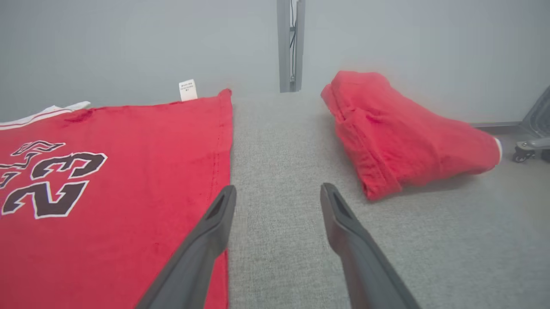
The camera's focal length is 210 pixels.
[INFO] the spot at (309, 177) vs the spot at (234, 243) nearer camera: the spot at (234, 243)
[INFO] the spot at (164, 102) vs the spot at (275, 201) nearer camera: the spot at (275, 201)
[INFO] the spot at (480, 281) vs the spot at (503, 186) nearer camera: the spot at (480, 281)
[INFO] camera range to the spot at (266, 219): 172 mm
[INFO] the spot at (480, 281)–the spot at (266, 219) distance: 153 mm
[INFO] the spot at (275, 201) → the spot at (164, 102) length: 608 mm
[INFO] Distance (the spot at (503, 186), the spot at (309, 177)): 188 mm
